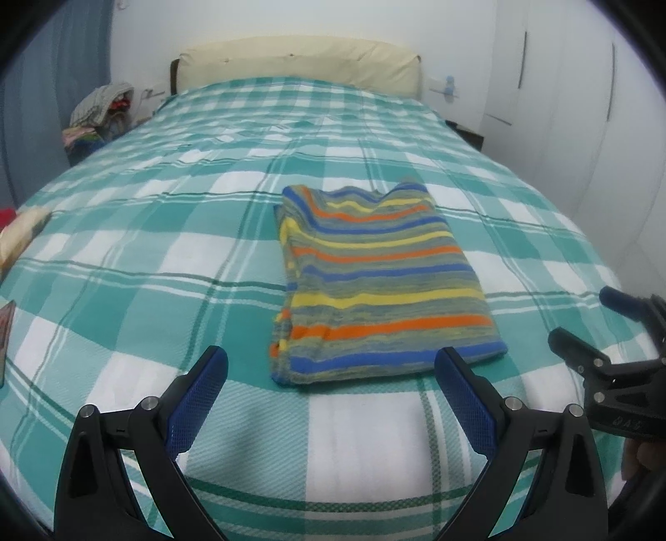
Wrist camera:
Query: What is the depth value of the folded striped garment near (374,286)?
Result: 204 mm
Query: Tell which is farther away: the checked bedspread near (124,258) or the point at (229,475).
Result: The checked bedspread near (124,258)
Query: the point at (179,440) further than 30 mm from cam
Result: Yes
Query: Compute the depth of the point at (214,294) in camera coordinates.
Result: 213 mm
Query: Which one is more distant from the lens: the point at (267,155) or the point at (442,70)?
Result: The point at (442,70)
